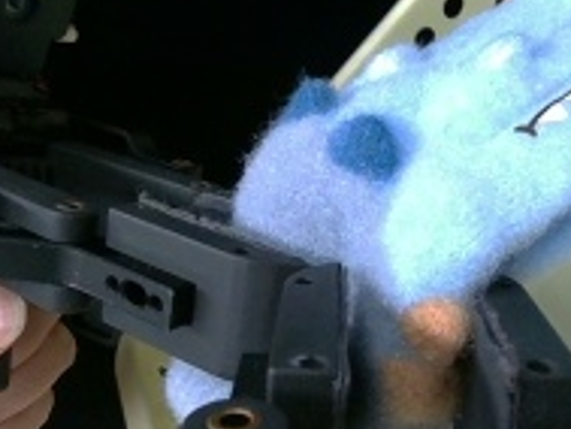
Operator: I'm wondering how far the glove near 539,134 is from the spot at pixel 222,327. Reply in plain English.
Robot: Around 60 millimetres.
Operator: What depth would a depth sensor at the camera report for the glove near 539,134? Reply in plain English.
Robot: About 88 millimetres.
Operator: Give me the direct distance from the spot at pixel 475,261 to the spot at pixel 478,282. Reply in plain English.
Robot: Straight line: 3 millimetres.
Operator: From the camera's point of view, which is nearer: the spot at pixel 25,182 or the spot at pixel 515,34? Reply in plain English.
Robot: The spot at pixel 515,34, I think.
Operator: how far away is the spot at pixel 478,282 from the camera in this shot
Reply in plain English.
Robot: 88 millimetres or so.
